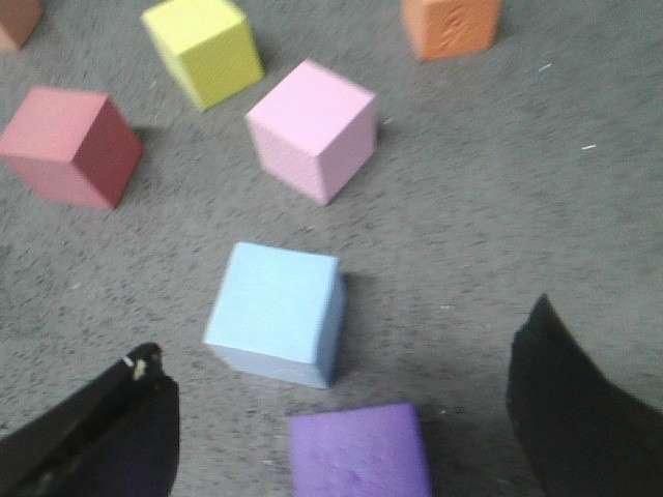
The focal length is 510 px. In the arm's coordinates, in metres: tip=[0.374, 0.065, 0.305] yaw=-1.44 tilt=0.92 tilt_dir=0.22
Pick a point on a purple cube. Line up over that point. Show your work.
Purple cube: at (363, 452)
Where the gripper would land: (375, 463)
Gap right in the picture ≈ -0.005 m
Gap up in the picture ≈ 0.005 m
Picture right, in the arm's axes = (cos(yaw), sin(yaw)) = (cos(-1.44), sin(-1.44)) = (0.130, -0.991)
Picture up, in the arm's axes = (-sin(yaw), cos(yaw)) = (0.991, 0.130)
Move = gap right × picture right + gap up × picture up = -0.005 × (0.130, -0.991) + 0.005 × (0.991, 0.130) = (0.004, 0.006) m
New position = tip + move = (0.374, 0.065) + (0.004, 0.006) = (0.378, 0.071) m
Distance to move = √(0.004² + 0.006²) = 0.007 m
Lined up before moving (within 0.02 m)? 0.007 < 0.02, so yes
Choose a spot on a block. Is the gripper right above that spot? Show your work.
Block: at (312, 128)
Where the gripper would land: (375, 463)
Gap right in the picture ≈ -0.028 m
Gap up in the picture ≈ 0.195 m
Picture right, in the arm's axes = (cos(yaw), sin(yaw)) = (cos(-1.44), sin(-1.44)) = (0.130, -0.991)
Picture up, in the arm's axes = (-sin(yaw), cos(yaw)) = (0.991, 0.130)
Move = gap right × picture right + gap up × picture up = -0.028 × (0.130, -0.991) + 0.195 × (0.991, 0.130) = (0.190, 0.053) m
New position = tip + move = (0.374, 0.065) + (0.190, 0.053) = (0.564, 0.118) m
Distance to move = √(0.190² + 0.053²) = 0.197 m
Lined up (within 0.02 m)? 0.197 ≥ 0.02, so no
